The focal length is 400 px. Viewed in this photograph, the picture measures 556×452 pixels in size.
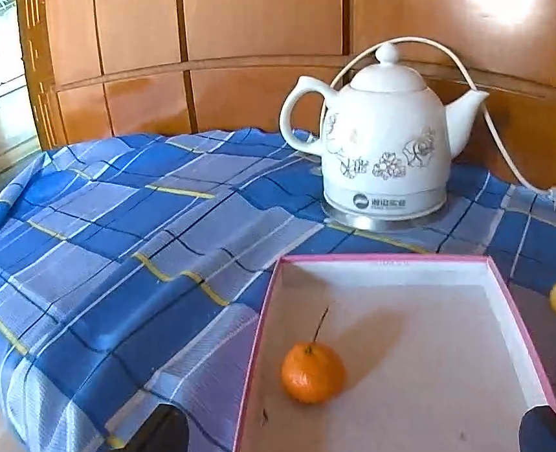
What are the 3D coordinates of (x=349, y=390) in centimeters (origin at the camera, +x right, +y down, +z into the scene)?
(4.6, 11.0, 24.8)

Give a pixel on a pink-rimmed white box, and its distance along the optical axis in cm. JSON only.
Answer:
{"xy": [258, 359], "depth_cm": 25.7}

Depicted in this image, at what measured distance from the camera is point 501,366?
0.24 metres

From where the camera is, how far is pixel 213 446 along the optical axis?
22.2cm

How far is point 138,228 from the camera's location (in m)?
0.51

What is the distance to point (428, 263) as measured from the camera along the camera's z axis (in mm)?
324

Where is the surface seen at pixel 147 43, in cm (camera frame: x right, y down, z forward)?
(-32.4, -43.8, 84.5)

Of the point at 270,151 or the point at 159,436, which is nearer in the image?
the point at 159,436

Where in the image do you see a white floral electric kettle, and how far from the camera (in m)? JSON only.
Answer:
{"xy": [386, 149], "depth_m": 0.388}

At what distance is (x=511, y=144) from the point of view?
0.48 meters

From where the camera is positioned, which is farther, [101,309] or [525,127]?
[525,127]

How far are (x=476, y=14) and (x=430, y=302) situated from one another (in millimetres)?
401

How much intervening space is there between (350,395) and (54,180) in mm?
738

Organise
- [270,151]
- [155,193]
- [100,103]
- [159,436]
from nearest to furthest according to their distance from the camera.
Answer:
[159,436] < [155,193] < [270,151] < [100,103]

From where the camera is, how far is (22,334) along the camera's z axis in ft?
1.14

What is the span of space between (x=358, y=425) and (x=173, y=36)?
838 mm

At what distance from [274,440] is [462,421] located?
122 millimetres

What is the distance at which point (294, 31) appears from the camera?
0.62 meters

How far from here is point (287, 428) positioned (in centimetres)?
22.8
